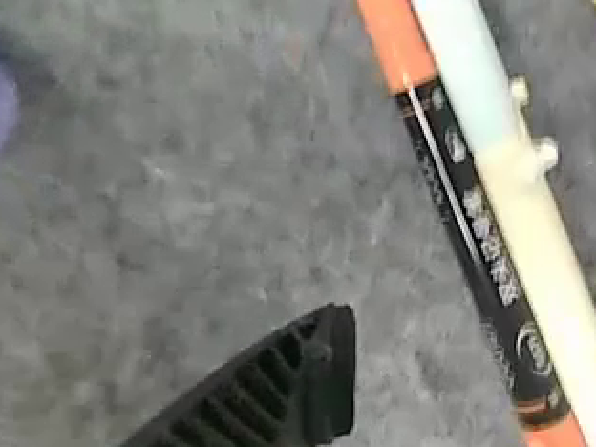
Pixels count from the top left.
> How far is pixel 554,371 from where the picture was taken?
17.4 centimetres
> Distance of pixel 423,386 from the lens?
18.5 centimetres
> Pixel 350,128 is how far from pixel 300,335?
6.1 centimetres
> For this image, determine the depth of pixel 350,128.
17.6 centimetres
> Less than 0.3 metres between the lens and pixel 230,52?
Yep
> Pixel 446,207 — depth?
17.1 centimetres
